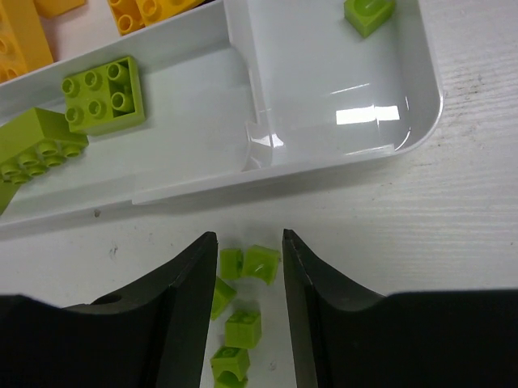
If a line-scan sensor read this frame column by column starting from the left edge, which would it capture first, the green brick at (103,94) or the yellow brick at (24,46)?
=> the yellow brick
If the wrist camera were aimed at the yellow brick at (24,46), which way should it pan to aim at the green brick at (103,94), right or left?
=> right
